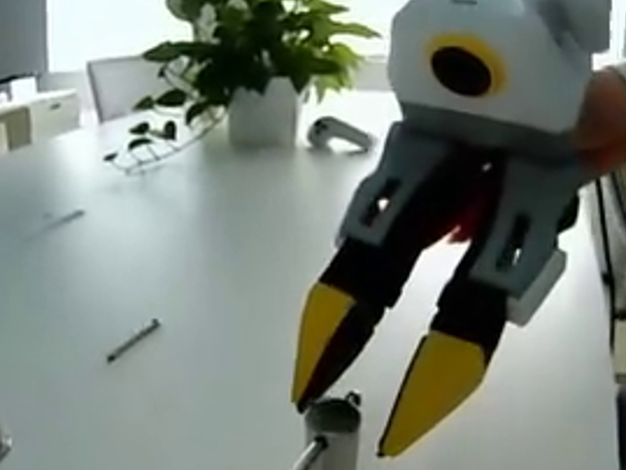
Roughly how far is the spot at 24,59 from the spot at 292,50 in the actual scene?
411.9 cm
Which lies at the greater depth: the spot at 82,399 or the spot at 301,80?
the spot at 301,80
Which is further into the scene, the spot at 503,84 or the spot at 208,40?
the spot at 208,40
The spot at 24,59 closer than the spot at 50,399? True or false?
false
Between the spot at 50,399 and the spot at 301,80, what's the distance?
63.9 cm
Kindly provide the distance between the spot at 503,84 and the spot at 82,399.
26.6 cm
